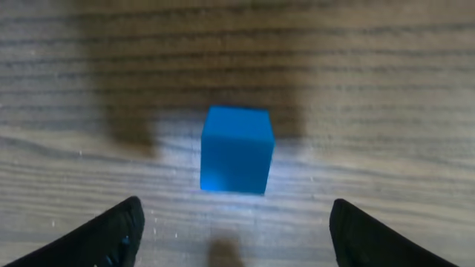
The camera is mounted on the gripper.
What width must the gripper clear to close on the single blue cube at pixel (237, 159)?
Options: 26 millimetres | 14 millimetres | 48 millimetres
26 millimetres
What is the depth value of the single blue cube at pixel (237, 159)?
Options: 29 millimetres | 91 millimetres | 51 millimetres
91 millimetres
